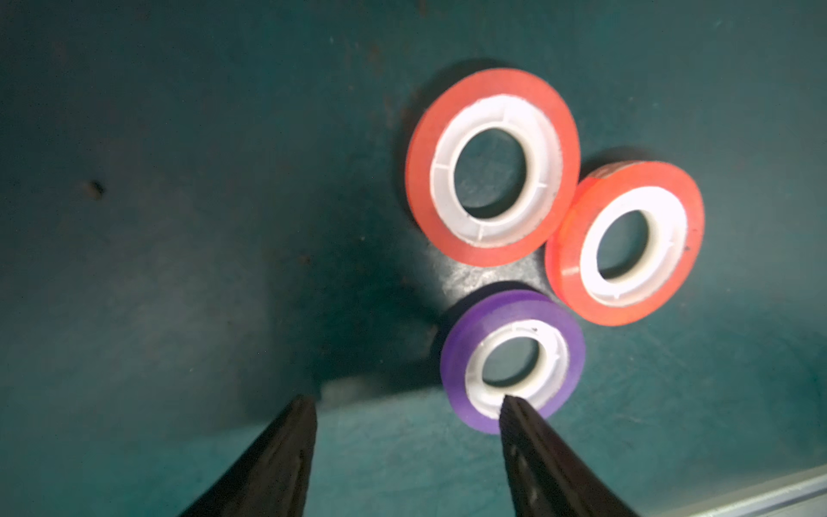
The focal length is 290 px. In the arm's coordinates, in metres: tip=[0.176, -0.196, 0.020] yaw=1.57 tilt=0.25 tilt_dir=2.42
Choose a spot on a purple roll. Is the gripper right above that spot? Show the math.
Purple roll: pixel (460, 348)
Going straight down, the gripper lands at: (405, 391)
Gap right in the picture ≈ 0.018 m
Gap up in the picture ≈ 0.019 m
Picture right, in the arm's axes = (cos(yaw), sin(yaw)) = (cos(1.57), sin(1.57)) = (0.001, 1.000)
Picture up, in the arm's axes = (-sin(yaw), cos(yaw)) = (-1.000, 0.001)
Move = gap right × picture right + gap up × picture up = 0.018 × (0.001, 1.000) + 0.019 × (-1.000, 0.001) = (-0.019, 0.018) m
Goal = tip + move = (0.176, -0.196) + (-0.019, 0.018) = (0.157, -0.178) m
Distance to move = √((-0.019)² + 0.018²) = 0.026 m
Lined up (within 0.02 m)? 0.026 ≥ 0.02, so no
